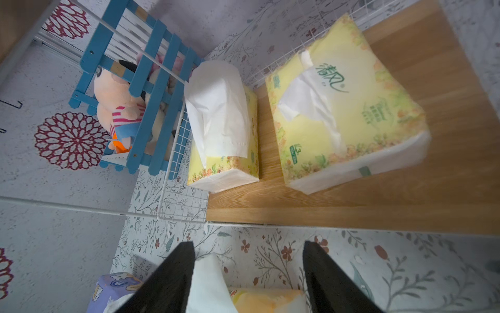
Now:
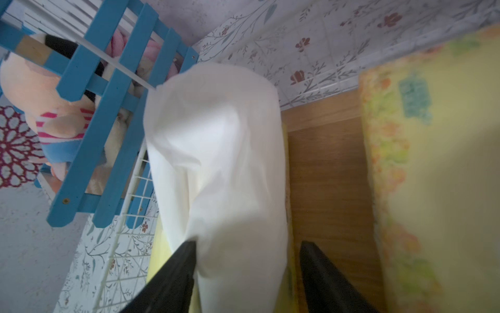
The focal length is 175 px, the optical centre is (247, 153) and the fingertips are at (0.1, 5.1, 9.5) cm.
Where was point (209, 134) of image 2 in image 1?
[212, 94]
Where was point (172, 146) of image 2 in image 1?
[196, 102]
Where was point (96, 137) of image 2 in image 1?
[148, 119]
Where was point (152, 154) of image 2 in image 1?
[189, 105]
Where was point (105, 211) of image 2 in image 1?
[155, 165]
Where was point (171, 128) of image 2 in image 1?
[196, 94]
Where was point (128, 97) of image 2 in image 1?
[165, 94]
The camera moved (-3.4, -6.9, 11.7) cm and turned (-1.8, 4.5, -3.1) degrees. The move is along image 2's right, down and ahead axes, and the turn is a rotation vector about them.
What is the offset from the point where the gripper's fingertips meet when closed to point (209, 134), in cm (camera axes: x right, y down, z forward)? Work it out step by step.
In image 1: (212, 94)
Lens distortion: small, but non-square pixels can throw off triangulation
Estimated depth ~ 9.3 cm
Right of the camera = (x - centre x) * depth / focal length = (209 - 247) * 9.3 / 175 = -2.0 cm
Down from the camera = (y - centre y) * depth / focal length = (134 - 153) * 9.3 / 175 = -1.0 cm
From the fingertips = (right, down, depth) - fingertips = (-2.0, -1.0, 9.3) - (0.1, 5.1, 9.5) = (-2.1, -6.1, -0.2) cm
Between the fingers? no
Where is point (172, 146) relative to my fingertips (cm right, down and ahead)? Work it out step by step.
In image 1: (196, 102)
Lens distortion: small, but non-square pixels can throw off triangulation
Estimated depth ~ 10.1 cm
Right of the camera = (x - centre x) * depth / focal length = (172 - 247) * 10.1 / 175 = -4.3 cm
Down from the camera = (y - centre y) * depth / focal length = (146 - 153) * 10.1 / 175 = -0.4 cm
From the fingertips = (right, down, depth) - fingertips = (-4.3, -0.4, 10.1) - (0.1, 5.1, 9.5) = (-4.4, -5.5, 0.6) cm
Between the fingers? no
